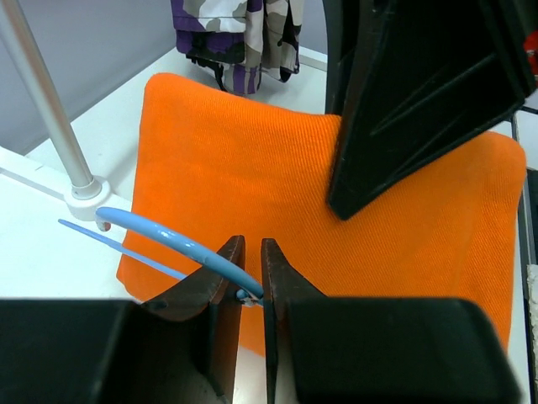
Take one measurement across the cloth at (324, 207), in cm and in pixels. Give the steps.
Real span: about 21.3 cm
Edge pixels: (136, 173), (514, 243)
Span in the image = sqrt((514 - 136)^2 + (243 - 173)^2) = 384 px
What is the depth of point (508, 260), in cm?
16.0
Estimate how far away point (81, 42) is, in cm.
53.1
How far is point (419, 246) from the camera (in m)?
0.16
